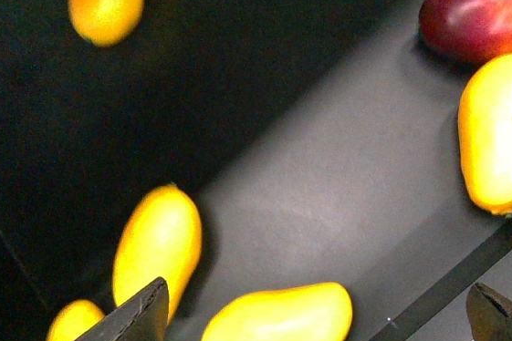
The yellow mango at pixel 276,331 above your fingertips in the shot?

no

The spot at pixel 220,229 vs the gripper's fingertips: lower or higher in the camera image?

higher

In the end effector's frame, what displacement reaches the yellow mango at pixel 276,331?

1.5 cm to the left / 10.9 cm down / 8.4 cm forward

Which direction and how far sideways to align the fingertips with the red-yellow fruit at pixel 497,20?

12.0 cm to the right

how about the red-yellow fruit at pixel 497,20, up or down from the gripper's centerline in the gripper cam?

up

